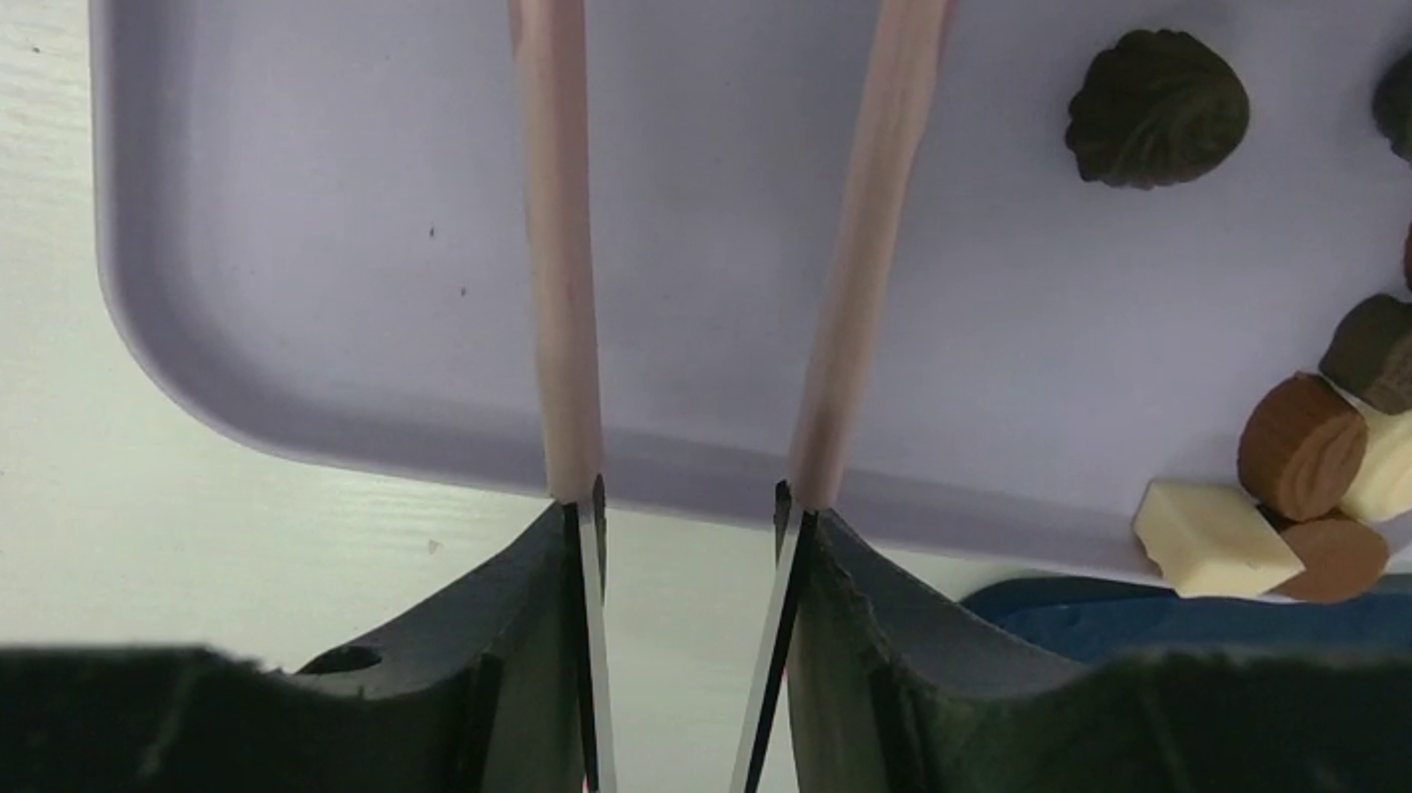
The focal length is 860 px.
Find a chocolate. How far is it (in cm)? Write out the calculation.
Position in the image: (1162, 112)
Endpoints: (1157, 32), (1157, 185)
Size in pixels = 185 − 32 = 153 px
True size ≈ 2.6 cm
Distance from the camera = focal length × true size / size in pixels = 860 × 2.6 / 153 = 14.6 cm
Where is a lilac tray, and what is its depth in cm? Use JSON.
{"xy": [1102, 315], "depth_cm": 18.4}
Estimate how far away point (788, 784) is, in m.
0.261
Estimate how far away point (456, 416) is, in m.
0.172
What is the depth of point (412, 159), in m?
0.145
